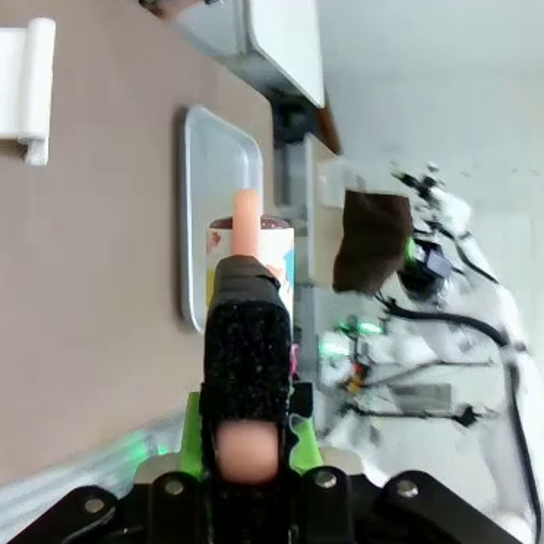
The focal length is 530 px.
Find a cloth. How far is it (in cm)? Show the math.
Pixel: (376, 220)
Endpoints: (366, 293), (382, 195)
Span in pixels = sqrt((382 - 366)^2 + (293 - 195)^2) = 99 px
Real span: about 14.4 cm
Distance from the camera = focal length * real span / span in pixels = 530 * 14.4 / 99 = 77.1 cm
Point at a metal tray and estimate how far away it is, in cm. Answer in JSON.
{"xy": [221, 158], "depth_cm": 89.7}
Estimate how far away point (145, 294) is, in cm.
71.5
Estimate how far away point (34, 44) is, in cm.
43.5
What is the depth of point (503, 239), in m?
3.117
